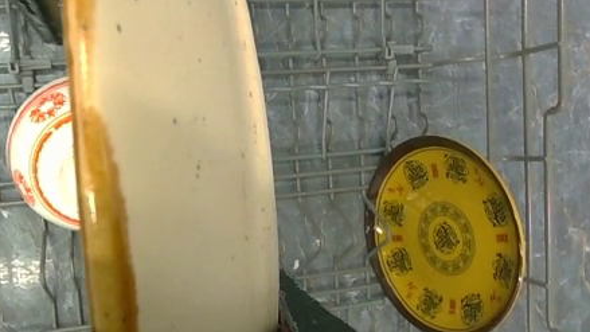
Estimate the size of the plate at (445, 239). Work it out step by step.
Actual size: about 14.8 cm
Opposite edges: (400, 143), (488, 329)
Size in the image = sqrt((488 - 400)^2 + (329 - 143)^2) = 206 px
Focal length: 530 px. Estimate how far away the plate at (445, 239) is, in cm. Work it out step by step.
Depth = focal length * actual size / size in the image = 530 * 14.8 / 206 = 38.1 cm
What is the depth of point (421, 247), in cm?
41.5
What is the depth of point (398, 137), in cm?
45.7
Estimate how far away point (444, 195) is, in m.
0.390
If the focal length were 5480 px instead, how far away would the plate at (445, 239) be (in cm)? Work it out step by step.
Depth = focal length * actual size / size in the image = 5480 * 14.8 / 206 = 393.7 cm
